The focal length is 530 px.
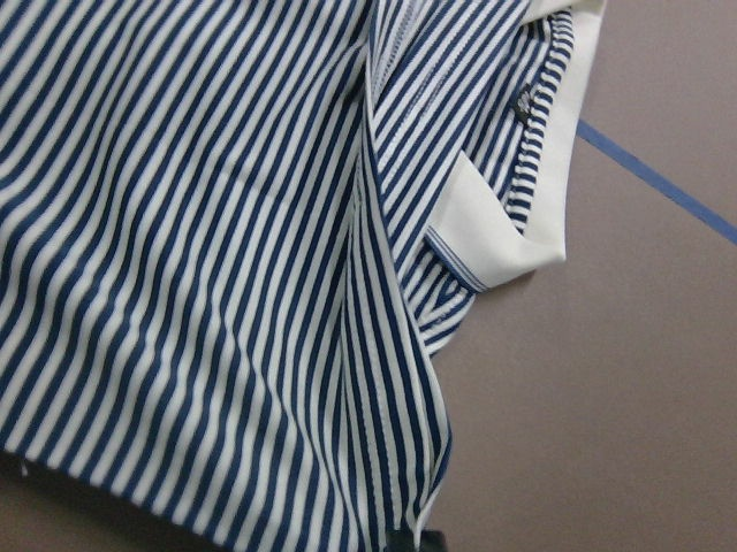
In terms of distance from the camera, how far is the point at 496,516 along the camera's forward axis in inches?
7.96

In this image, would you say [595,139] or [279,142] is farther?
[595,139]

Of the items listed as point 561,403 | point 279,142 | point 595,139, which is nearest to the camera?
point 279,142

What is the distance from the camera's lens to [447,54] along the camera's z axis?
0.239 metres

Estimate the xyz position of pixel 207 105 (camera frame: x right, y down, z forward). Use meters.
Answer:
(-0.060, -0.063, 0.197)

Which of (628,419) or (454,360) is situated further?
(628,419)

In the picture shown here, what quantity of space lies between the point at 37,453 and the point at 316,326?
0.095 metres

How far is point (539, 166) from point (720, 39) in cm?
19.9

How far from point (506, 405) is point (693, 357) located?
109mm

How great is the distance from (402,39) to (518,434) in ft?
0.574

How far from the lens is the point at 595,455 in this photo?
0.223m

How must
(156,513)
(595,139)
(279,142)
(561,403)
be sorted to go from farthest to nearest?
(595,139) > (561,403) > (279,142) > (156,513)

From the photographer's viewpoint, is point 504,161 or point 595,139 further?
point 595,139

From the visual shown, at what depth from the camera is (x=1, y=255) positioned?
16.8cm

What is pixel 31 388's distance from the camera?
164 millimetres

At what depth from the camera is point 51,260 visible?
0.169 meters

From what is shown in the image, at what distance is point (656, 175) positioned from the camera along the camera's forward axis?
280 mm

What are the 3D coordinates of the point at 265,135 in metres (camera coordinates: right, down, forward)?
(-0.040, -0.053, 0.202)

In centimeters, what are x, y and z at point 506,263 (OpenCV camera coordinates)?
(5.4, -0.4, 21.3)

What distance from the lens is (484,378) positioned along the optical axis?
0.215m

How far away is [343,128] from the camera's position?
8.38 inches

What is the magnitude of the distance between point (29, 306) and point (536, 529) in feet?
0.647

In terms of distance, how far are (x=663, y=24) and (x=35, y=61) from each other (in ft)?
1.083
